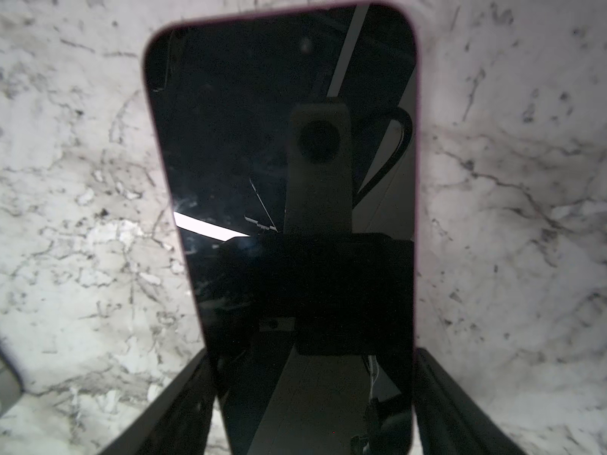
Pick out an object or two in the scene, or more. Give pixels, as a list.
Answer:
- phone [277,157]

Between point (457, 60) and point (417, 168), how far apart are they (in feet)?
0.10

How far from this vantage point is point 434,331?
92mm

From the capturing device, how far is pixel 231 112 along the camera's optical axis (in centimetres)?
7.4

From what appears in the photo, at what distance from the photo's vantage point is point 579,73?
0.223 ft

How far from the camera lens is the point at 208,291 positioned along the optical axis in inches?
3.42

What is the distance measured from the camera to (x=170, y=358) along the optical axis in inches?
3.99

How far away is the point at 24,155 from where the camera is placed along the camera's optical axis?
0.08 metres

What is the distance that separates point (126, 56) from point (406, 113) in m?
0.08

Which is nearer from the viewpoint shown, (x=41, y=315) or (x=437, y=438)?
(x=437, y=438)

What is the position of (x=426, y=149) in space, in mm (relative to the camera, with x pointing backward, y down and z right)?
(-76, -23, 38)

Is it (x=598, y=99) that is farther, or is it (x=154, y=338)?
(x=154, y=338)

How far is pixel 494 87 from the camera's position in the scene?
2.77 inches

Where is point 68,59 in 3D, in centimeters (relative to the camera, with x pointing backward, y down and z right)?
(-7.6, -4.6, -6.8)

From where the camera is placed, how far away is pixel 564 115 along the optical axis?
71mm

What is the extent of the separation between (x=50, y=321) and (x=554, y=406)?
0.644ft

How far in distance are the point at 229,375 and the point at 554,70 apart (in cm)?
13.6
